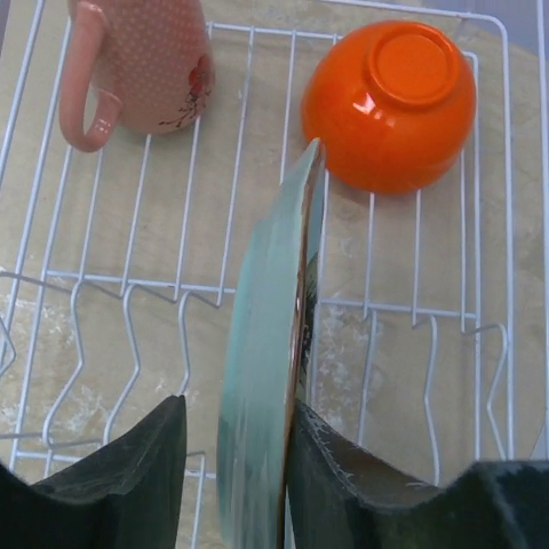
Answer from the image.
Which is positioned farther from the gripper's fingertips, the plate seen at column 271, row 320 or the orange bowl seen at column 389, row 94?
[A] the orange bowl [B] the plate

A

Tell me if the pink cup is up or down from the plate seen at column 271, row 320 in this photo.
[A] down [B] up

B

which way would the pink cup have to go, left or right, to be in the middle of the frame horizontally?
[A] left [B] right

B

If the robot picked up the pink cup and set it down at the plate seen at column 271, row 320, would the object move farther from the camera or closer to the camera?
[A] closer [B] farther

A

